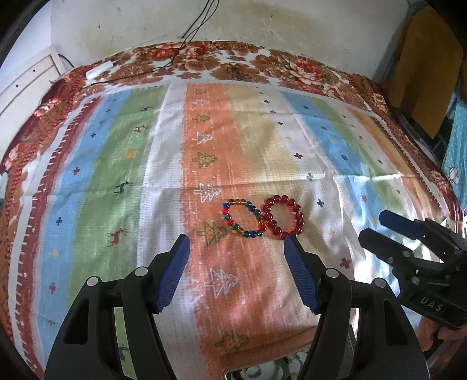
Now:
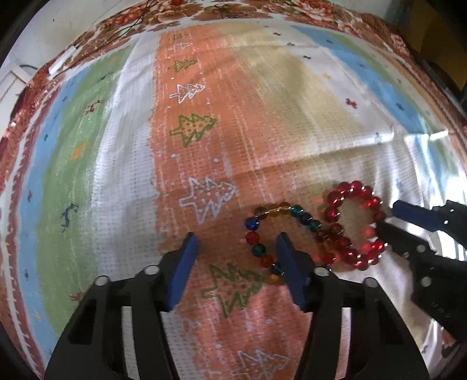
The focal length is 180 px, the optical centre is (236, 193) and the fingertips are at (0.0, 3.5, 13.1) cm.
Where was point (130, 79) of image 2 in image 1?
[167, 118]
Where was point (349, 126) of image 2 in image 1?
[290, 168]
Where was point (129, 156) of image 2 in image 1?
[168, 166]
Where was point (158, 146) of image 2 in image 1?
[185, 165]
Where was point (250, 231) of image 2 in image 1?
[225, 209]
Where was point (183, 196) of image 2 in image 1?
[195, 189]
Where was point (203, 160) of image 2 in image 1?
[207, 176]
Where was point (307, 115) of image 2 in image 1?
[265, 161]
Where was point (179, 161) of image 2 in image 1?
[195, 174]
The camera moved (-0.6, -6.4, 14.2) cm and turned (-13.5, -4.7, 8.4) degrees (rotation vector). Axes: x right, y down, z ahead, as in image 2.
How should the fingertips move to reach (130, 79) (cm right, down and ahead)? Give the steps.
Match in image 1: (167, 118)
Lens distortion: too large to triangulate
Estimated depth ≈ 18.9 cm
Right of the camera ≈ -15.4 cm
Down from the camera ≈ -16.5 cm
Offset = (right, down, depth) - fingertips = (-15.4, -16.5, 18.9) - (0.0, 3.5, 13.1) = (-15.4, -20.0, 5.8) cm
Would the fingertips close on that exact spot? no
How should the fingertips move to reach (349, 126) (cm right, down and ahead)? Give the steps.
Match in image 1: (290, 168)
Lens distortion: too large to triangulate
Estimated depth ≈ 15.4 cm
Right of the camera ≈ 12.1 cm
Down from the camera ≈ -7.1 cm
Offset = (right, down, depth) - fingertips = (12.1, -7.1, 15.4) - (0.0, 3.5, 13.1) = (12.1, -10.6, 2.3) cm
Would the fingertips close on that exact spot? no
